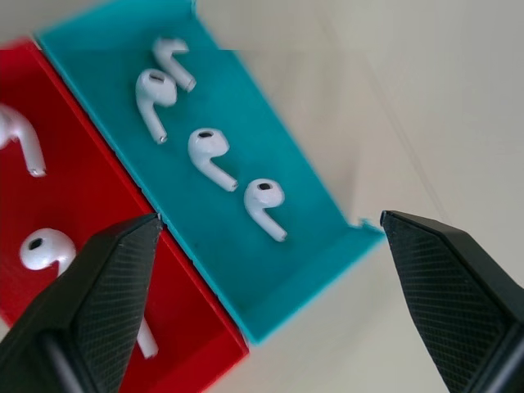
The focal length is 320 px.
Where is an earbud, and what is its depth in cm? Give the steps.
Location: (264, 194)
Edges: (263, 178), (266, 230)
Size in pixels = sqrt((266 - 263)^2 + (230 - 178)^2) = 52 px
True size: about 3.2 cm
Depth = focal length * true size / size in pixels = 320 * 3.2 / 52 = 19.7 cm
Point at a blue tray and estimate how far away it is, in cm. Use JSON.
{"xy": [263, 278], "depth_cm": 18.9}
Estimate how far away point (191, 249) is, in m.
0.181
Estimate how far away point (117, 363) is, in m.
0.069
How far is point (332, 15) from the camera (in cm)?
23.0
